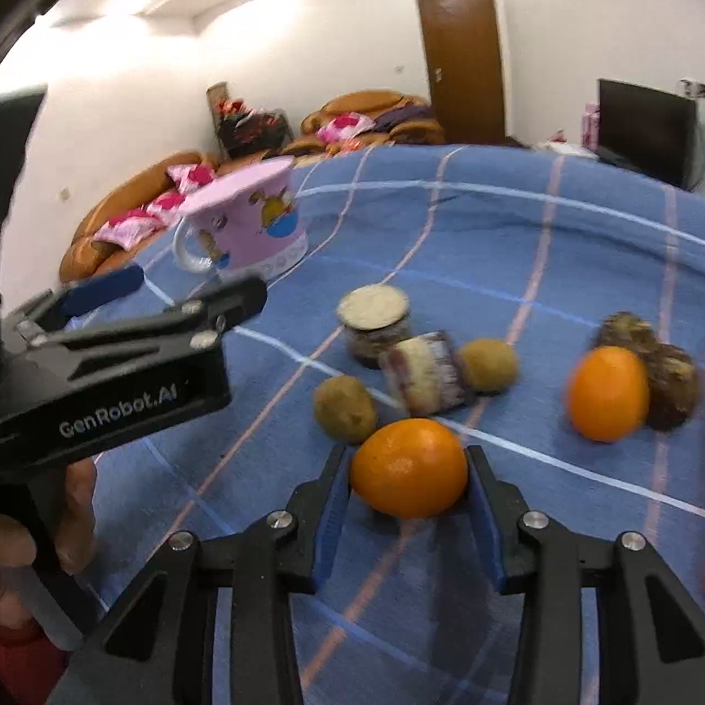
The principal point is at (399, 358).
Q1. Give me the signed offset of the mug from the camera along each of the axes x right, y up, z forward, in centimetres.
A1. (-11.5, 10.7, 20.5)

